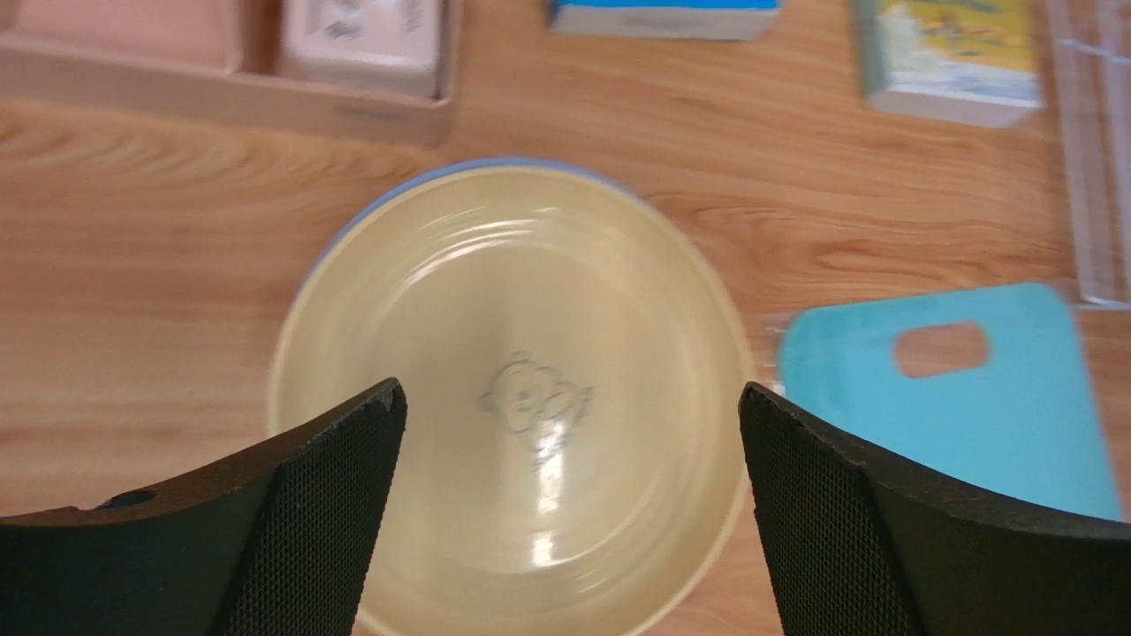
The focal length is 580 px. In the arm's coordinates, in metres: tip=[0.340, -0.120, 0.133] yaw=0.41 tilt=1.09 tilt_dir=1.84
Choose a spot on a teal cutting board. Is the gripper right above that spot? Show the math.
Teal cutting board: at (995, 422)
Where the gripper would land: (497, 413)
Offset right in the picture ≈ 0.321 m
Offset up in the picture ≈ 0.001 m
Picture right, in the arm's axes = (cos(yaw), sin(yaw)) = (cos(0.41), sin(0.41)) = (0.917, 0.399)
Picture up, in the arm's axes = (-sin(yaw), cos(yaw)) = (-0.399, 0.917)
Move = offset right × picture right + offset up × picture up = 0.321 × (0.917, 0.399) + 0.001 × (-0.399, 0.917) = (0.294, 0.129) m
Target = tip + move = (0.340, -0.120) + (0.294, 0.129) = (0.634, 0.009) m
Length of the move = √(0.294² + 0.129²) = 0.321 m
Lined up (within 0.02 m)? 0.321 ≥ 0.02, so no
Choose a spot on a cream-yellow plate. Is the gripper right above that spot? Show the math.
Cream-yellow plate: at (512, 290)
Where the gripper would land: (497, 413)
Offset right in the picture ≈ 0.004 m
Offset up in the picture ≈ 0.059 m
Picture right, in the arm's axes = (cos(yaw), sin(yaw)) = (cos(0.41), sin(0.41)) = (0.917, 0.399)
Picture up, in the arm's axes = (-sin(yaw), cos(yaw)) = (-0.399, 0.917)
Move = offset right × picture right + offset up × picture up = 0.004 × (0.917, 0.399) + 0.059 × (-0.399, 0.917) = (-0.020, 0.056) m
Target = tip + move = (0.340, -0.120) + (-0.020, 0.056) = (0.320, -0.064) m
Length of the move = √((-0.020)² + 0.056²) = 0.059 m
Lined up (within 0.02 m)? 0.059 ≥ 0.02, so no
